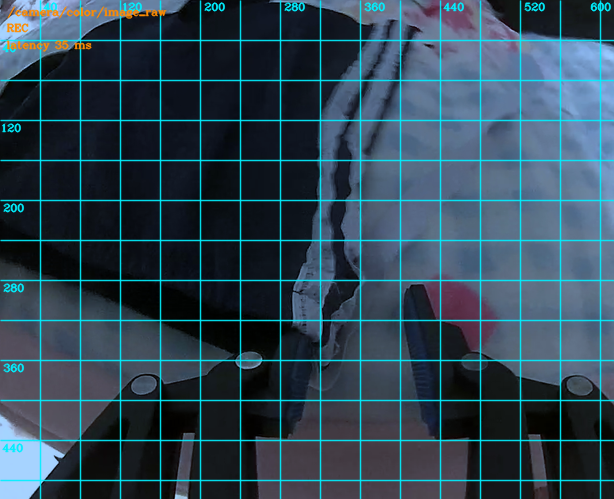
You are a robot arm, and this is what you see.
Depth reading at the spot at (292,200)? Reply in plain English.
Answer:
The spot at (292,200) lies at roughly 14.9cm from the camera.
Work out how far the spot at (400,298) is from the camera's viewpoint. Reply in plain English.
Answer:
The scene depth at the spot at (400,298) is 14.1cm.
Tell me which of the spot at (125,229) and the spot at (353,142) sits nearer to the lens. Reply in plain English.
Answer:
Of the spot at (125,229) and the spot at (353,142), the camera is closer to the spot at (125,229).
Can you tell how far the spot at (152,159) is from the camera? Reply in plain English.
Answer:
In camera coordinates, the spot at (152,159) has a depth of 15.1cm.
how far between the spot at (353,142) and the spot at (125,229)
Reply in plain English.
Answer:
Going straight from the spot at (353,142) to the spot at (125,229) covers 11.6cm.
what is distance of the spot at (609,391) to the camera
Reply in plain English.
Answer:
From the viewpoint of this photo, the spot at (609,391) is 10.5cm away.
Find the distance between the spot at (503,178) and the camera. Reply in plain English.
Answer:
Seen from the camera, the spot at (503,178) lies at a depth of 15.9cm.
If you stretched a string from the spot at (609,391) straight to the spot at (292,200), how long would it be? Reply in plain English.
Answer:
The estimated distance from the spot at (292,200) to the spot at (609,391) is 16.9cm.
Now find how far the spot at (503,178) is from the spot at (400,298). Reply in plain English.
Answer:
From the spot at (400,298) to the spot at (503,178) it is 8.6cm.
